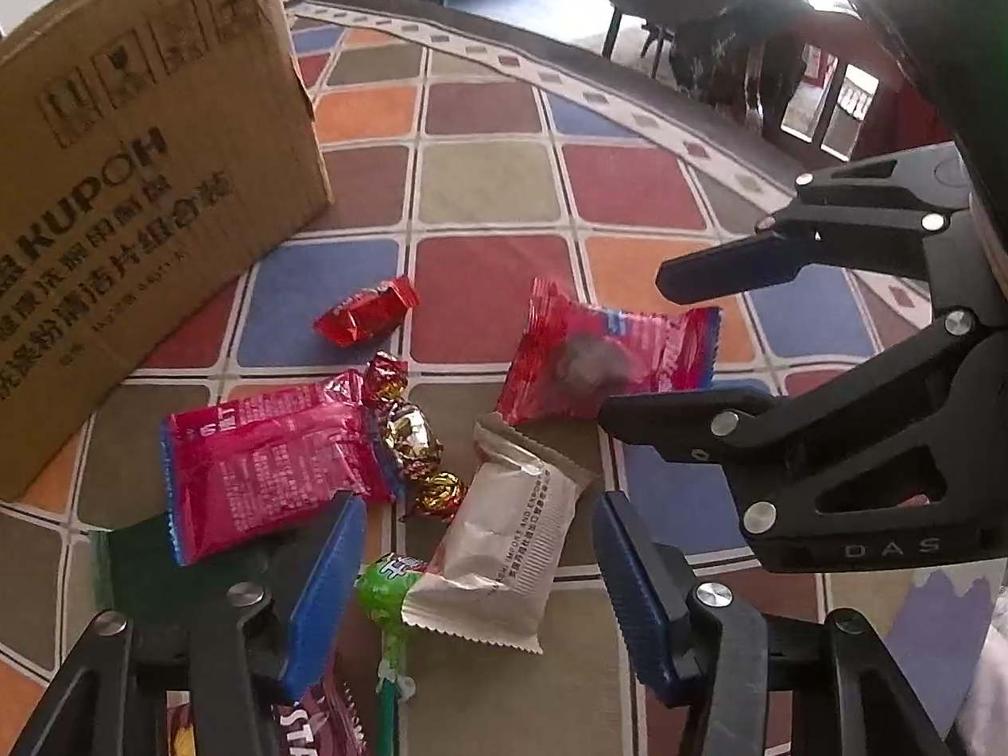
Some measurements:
Query: one word, left or right: which side of the open cardboard box located at (79, 250) is the small red candy on in the picture?
Result: right
Query: In terms of width, is the small red candy larger than 30 mm?
Result: no
Query: For the small red candy located at (366, 313) to reach the location of the red hawthorn packet located at (604, 353), what distances along the camera's left/right, up/down and forward/back are needed? In millimetres, please. Roughly is fine. Positive means right and up and forward.
Result: (+83, -16, -23)
Query: Keeping the red hawthorn packet located at (604, 353) where it is, which way must the green lollipop be moved to reach it, right or left?
Result: right
